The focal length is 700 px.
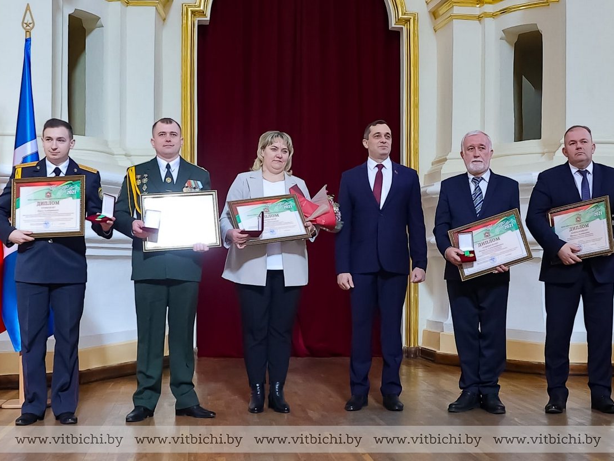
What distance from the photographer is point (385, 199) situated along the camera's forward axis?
3.65 m

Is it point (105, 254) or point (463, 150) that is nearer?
point (463, 150)

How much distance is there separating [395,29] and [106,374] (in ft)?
11.9

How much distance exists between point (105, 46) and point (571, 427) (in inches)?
165

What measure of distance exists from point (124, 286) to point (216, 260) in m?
0.87

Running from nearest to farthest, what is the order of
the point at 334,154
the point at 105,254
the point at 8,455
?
the point at 8,455 < the point at 105,254 < the point at 334,154

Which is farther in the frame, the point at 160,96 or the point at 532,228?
the point at 160,96

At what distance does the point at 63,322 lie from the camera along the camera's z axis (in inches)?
133

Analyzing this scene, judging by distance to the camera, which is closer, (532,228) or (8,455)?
(8,455)

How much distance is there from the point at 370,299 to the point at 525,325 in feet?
6.30

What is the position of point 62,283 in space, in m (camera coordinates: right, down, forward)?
(-1.17, 0.25, 3.34)

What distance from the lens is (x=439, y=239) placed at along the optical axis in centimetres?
364

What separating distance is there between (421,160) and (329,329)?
5.35 ft

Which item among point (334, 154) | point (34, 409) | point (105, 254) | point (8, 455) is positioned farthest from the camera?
point (334, 154)

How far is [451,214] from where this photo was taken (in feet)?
11.9

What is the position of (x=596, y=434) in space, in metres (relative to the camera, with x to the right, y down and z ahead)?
(1.27, 0.89, 3.05)

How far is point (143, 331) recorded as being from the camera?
11.1ft

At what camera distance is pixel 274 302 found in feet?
11.7

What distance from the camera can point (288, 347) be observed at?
3.61m

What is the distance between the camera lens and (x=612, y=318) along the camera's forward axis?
3.54 meters

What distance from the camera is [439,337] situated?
5545mm

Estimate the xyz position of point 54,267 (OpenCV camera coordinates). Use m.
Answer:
(-1.20, 0.18, 3.33)

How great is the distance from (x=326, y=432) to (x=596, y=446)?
1131 mm
